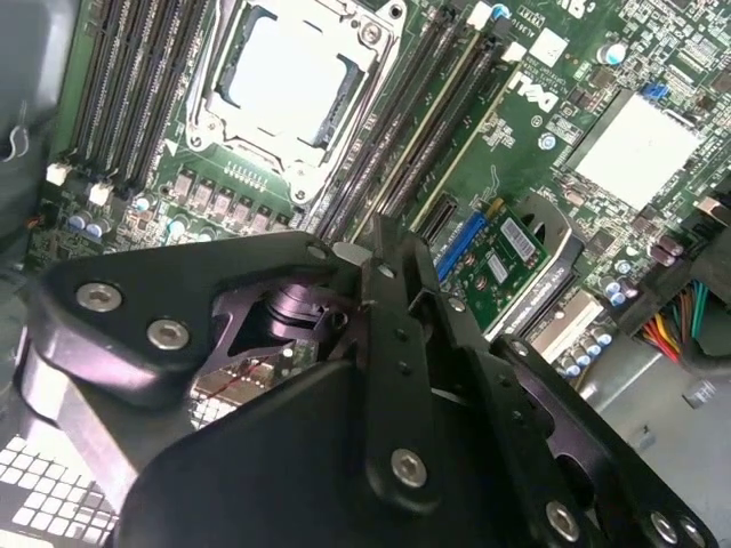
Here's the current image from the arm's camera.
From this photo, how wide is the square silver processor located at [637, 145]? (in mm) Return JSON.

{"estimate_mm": 45}

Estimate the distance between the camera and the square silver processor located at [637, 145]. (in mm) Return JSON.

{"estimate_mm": 209}

